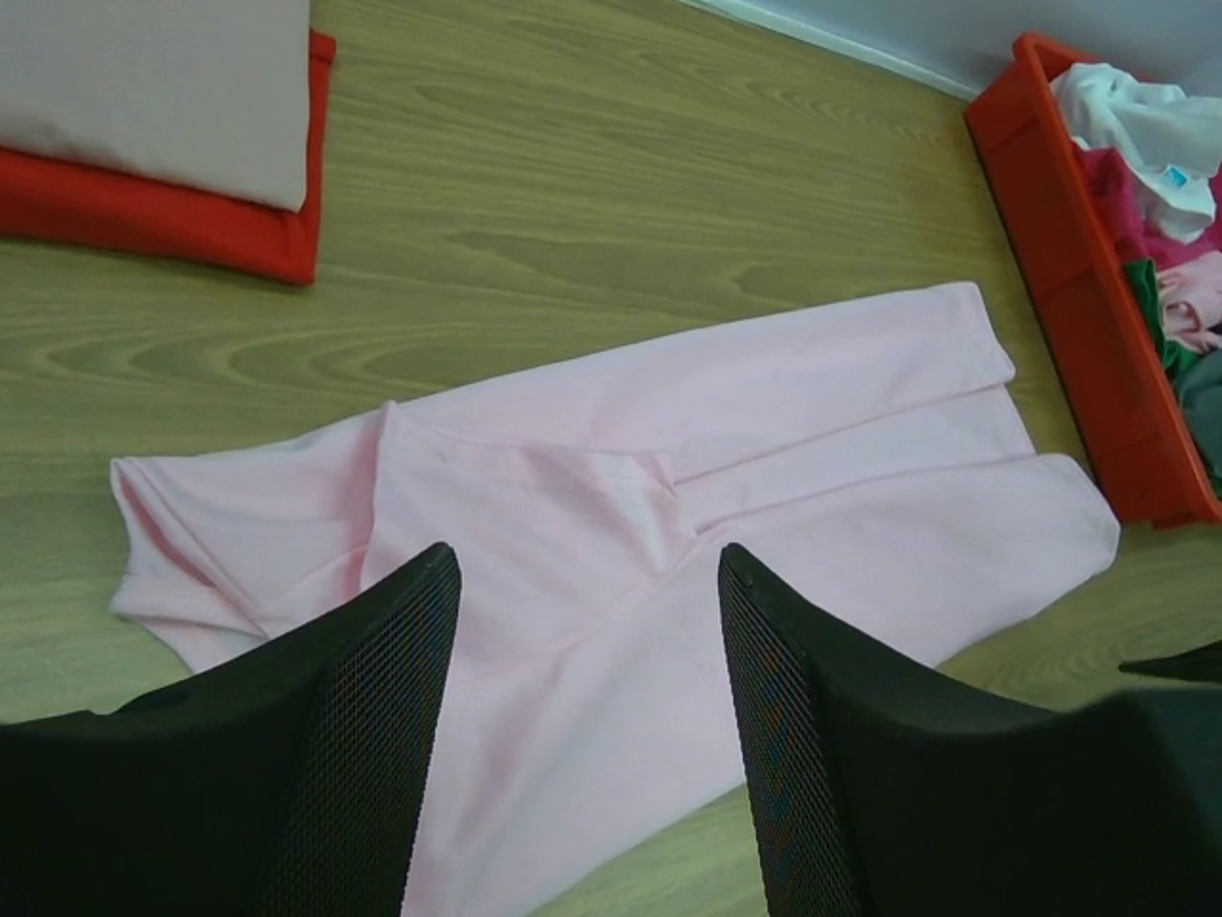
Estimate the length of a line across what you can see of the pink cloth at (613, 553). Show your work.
True size ~ 23.0 cm
Endpoints: (571, 364), (672, 819)
Size in the image = sqrt((672 - 571)**2 + (819 - 364)**2) = 466 px
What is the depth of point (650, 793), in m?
0.347
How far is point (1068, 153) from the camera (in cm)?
59.7
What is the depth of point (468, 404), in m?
0.360
